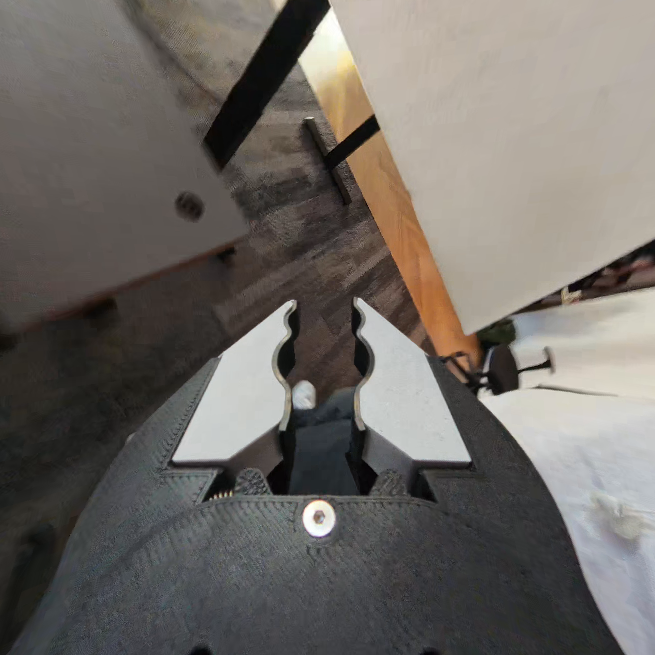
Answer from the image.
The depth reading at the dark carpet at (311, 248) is 155.6 centimeters.
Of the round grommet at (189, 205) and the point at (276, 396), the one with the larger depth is the round grommet at (189, 205).
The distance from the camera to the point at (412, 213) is 258.0 centimeters.
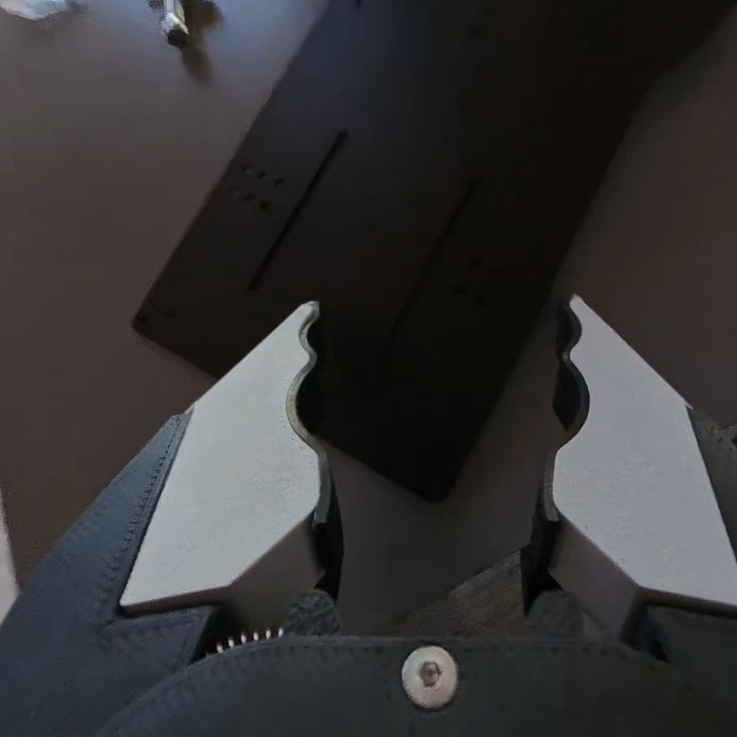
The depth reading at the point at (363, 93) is 18.0 centimeters.
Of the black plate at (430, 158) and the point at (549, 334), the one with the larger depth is the black plate at (430, 158).
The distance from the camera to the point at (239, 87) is 20.6 centimeters.
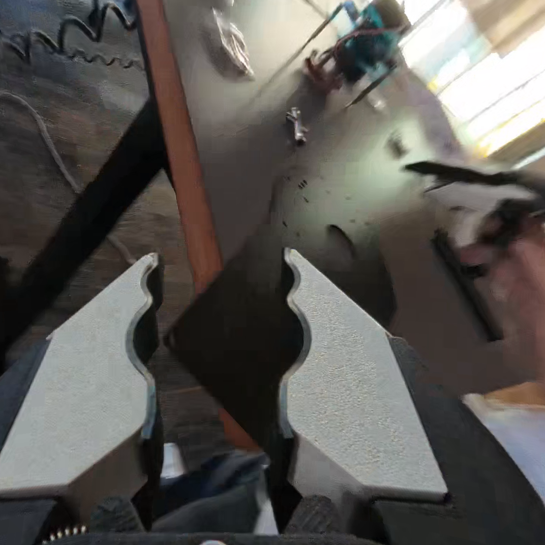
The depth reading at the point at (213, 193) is 25.9 centimeters.
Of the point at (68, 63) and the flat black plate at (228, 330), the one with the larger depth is the point at (68, 63).
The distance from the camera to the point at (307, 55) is 51.5 centimeters.
